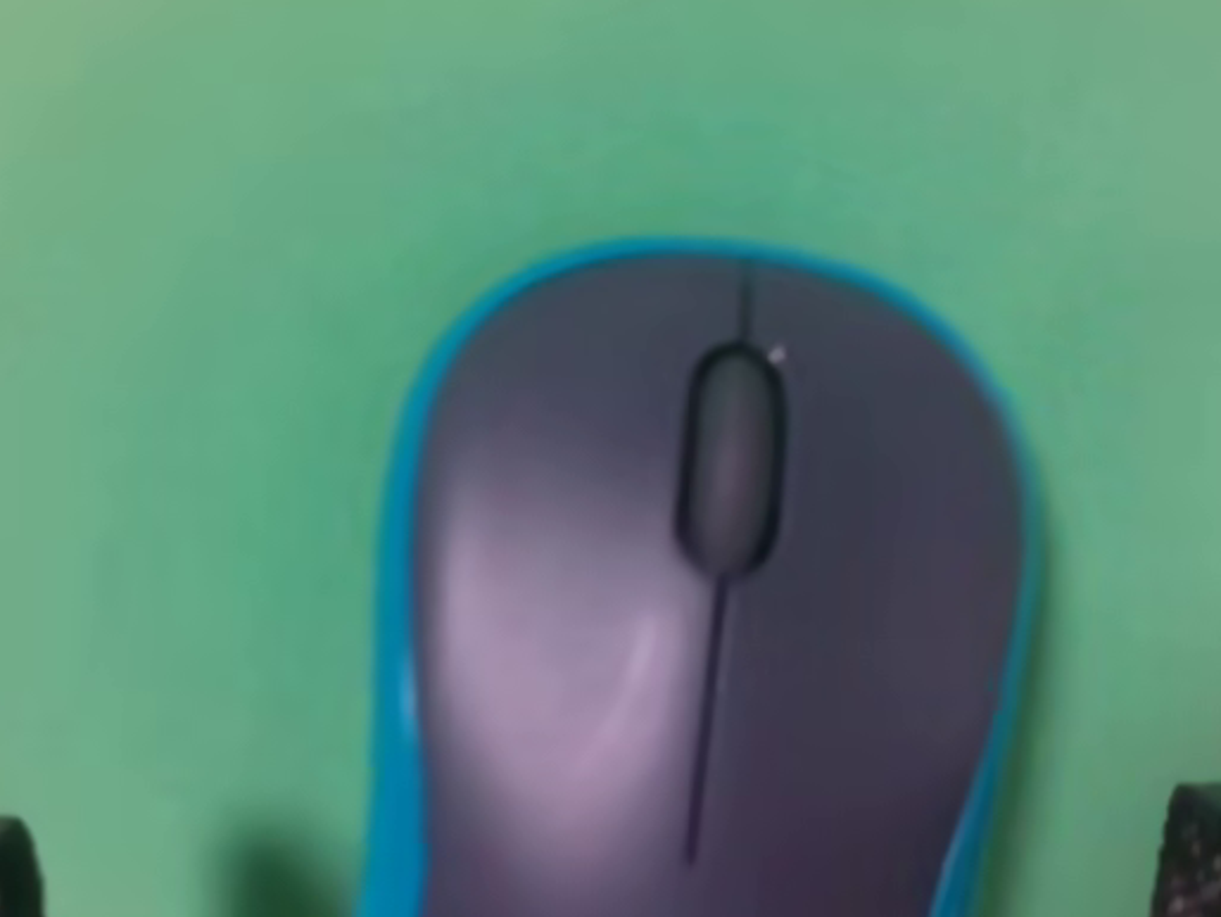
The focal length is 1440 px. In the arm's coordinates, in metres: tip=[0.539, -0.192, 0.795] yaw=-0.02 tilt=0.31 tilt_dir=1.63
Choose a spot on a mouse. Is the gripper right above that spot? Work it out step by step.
Mouse: at (709, 549)
Going straight down, the gripper lands at: (571, 863)
Offset right in the picture ≈ 0.011 m
Offset up in the picture ≈ 0.026 m
Picture right, in the arm's axes = (cos(yaw), sin(yaw)) = (cos(-0.02), sin(-0.02)) = (1.000, -0.020)
Picture up, in the arm's axes = (-sin(yaw), cos(yaw)) = (0.020, 1.000)
Move = offset right × picture right + offset up × picture up = 0.011 × (1.000, -0.020) + 0.026 × (0.020, 1.000) = (0.012, 0.026) m
Goal = tip + move = (0.539, -0.192) + (0.012, 0.026) = (0.551, -0.166) m
Length of the move = √(0.012² + 0.026²) = 0.029 m
Lined up (within 0.02 m)? 0.029 ≥ 0.02, so no
